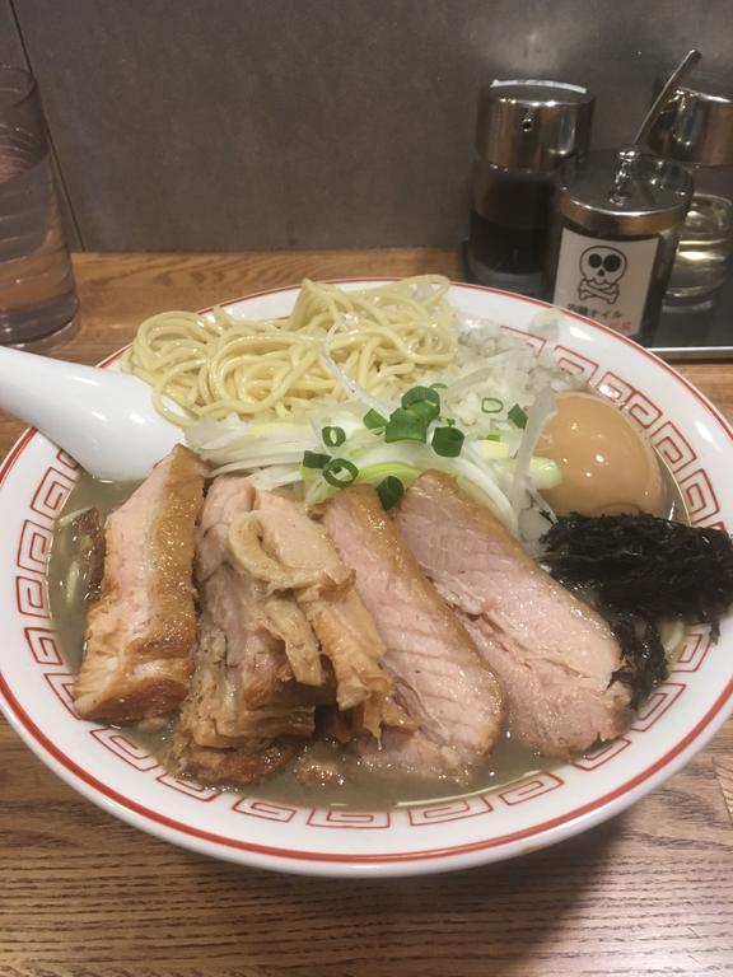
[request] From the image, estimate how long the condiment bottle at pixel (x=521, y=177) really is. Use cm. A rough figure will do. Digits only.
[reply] 11
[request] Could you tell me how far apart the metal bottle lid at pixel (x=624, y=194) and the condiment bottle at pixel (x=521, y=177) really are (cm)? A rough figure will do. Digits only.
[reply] 7
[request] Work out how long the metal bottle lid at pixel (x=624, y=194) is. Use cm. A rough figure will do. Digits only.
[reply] 7
